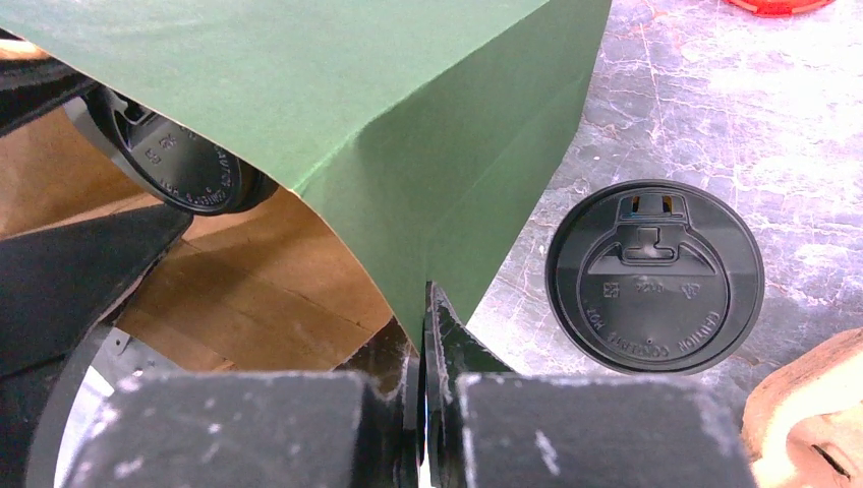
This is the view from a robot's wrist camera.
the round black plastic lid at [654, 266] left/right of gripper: right
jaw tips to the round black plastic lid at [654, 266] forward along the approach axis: 30mm
